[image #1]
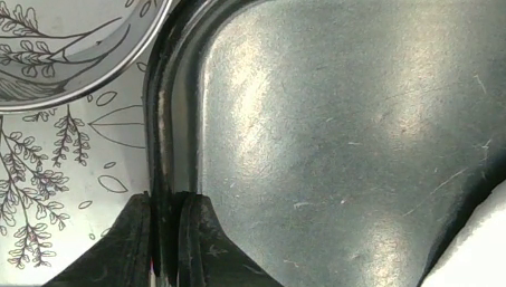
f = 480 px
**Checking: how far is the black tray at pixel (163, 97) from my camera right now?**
128mm.

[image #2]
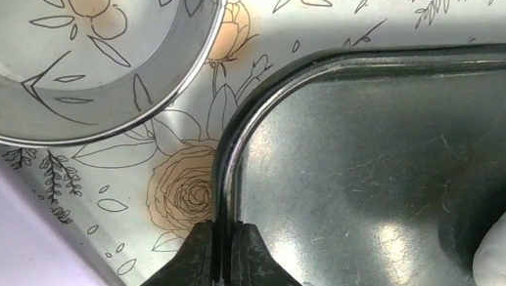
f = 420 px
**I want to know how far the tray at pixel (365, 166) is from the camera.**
166mm.

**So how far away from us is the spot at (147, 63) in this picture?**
123mm.

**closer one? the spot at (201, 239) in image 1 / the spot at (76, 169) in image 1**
The spot at (201, 239) in image 1.

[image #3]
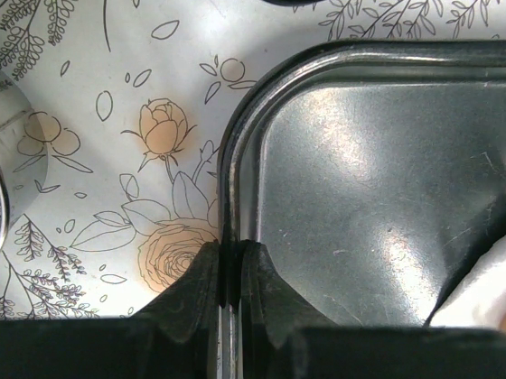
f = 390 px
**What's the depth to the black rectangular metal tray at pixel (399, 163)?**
146mm.

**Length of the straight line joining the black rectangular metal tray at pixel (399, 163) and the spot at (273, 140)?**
48mm.

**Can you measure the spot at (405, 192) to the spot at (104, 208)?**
114mm.

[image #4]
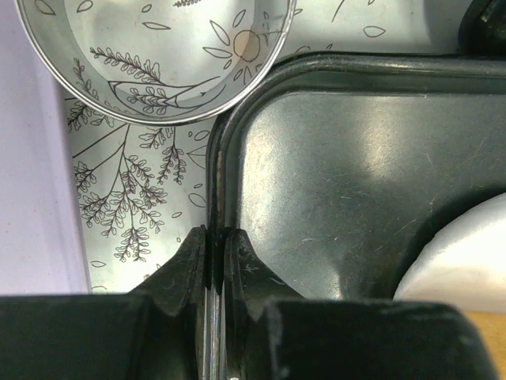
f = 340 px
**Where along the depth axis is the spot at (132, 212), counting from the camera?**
141mm.

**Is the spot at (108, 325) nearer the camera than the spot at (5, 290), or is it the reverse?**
The spot at (108, 325).

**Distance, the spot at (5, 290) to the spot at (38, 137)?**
73mm.

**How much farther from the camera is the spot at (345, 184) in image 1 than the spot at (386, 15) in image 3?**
44mm.

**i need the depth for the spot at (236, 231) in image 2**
125mm.

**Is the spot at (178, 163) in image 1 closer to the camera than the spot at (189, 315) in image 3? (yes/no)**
No.

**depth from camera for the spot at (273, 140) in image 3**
135mm.

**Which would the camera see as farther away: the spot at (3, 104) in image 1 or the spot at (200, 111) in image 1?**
The spot at (200, 111) in image 1.

